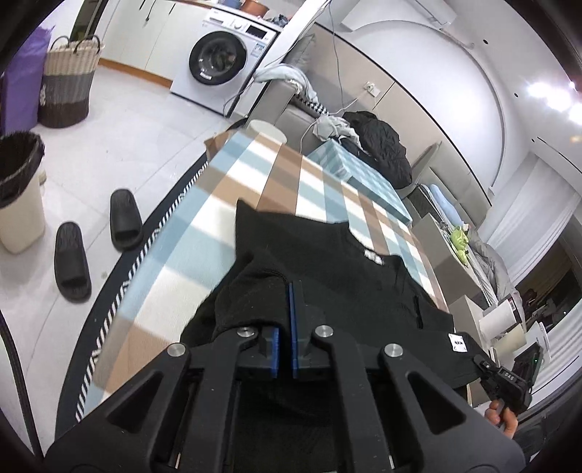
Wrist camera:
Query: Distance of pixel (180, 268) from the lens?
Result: Somewhere near 182 mm.
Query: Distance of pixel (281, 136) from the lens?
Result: Somewhere near 1403 mm.
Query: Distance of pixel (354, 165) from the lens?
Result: Somewhere near 1268 mm.
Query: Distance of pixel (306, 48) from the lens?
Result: Somewhere near 1373 mm.
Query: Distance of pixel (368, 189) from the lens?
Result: Somewhere near 1097 mm.
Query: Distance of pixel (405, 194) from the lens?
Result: Somewhere near 2572 mm.
